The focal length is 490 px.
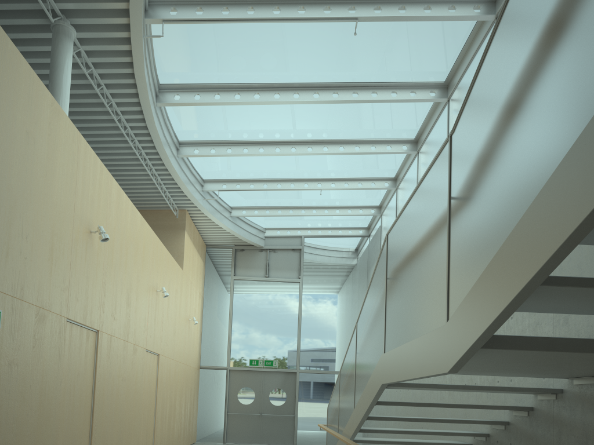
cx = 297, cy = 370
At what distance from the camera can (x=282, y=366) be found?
14088 millimetres

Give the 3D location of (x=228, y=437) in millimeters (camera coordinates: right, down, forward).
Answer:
(-1930, 1909, 13957)

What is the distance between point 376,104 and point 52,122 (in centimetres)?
529

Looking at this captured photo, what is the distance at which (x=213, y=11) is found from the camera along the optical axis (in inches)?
228

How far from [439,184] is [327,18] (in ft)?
14.6

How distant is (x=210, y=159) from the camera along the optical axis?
9820 mm

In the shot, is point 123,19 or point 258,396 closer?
point 123,19

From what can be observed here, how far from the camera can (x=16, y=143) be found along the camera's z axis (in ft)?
13.7

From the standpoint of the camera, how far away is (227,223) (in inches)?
487

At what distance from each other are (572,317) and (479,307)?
252 cm

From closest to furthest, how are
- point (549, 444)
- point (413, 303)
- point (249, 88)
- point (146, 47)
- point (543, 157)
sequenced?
point (543, 157) → point (413, 303) → point (549, 444) → point (146, 47) → point (249, 88)

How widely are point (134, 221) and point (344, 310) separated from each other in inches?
308

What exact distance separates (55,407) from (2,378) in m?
1.03

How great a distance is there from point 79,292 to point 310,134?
5530 millimetres

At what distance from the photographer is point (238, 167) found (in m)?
10.2

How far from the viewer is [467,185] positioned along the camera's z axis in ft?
7.50

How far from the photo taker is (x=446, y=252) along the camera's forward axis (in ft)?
8.30

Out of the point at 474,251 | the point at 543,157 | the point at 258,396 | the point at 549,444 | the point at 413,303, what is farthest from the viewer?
the point at 258,396

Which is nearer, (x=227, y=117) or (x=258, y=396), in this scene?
(x=227, y=117)

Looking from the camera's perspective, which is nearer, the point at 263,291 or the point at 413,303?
the point at 413,303

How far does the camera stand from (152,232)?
27.8ft

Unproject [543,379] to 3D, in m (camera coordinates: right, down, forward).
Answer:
(2.23, 0.09, 4.47)

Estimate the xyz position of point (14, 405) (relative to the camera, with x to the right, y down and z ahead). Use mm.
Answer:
(-2474, 316, 4320)
